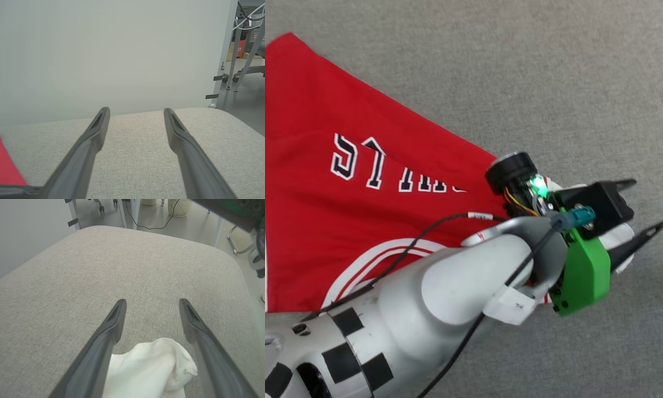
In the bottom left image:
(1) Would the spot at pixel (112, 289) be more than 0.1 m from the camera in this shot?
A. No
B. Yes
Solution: B
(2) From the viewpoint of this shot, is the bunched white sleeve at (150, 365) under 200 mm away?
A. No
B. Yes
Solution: B
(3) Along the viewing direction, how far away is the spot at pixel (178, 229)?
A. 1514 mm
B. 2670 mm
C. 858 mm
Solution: A
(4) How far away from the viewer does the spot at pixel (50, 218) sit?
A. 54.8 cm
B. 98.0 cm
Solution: A
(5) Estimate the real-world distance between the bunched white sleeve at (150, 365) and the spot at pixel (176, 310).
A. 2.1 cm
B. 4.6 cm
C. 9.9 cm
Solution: C
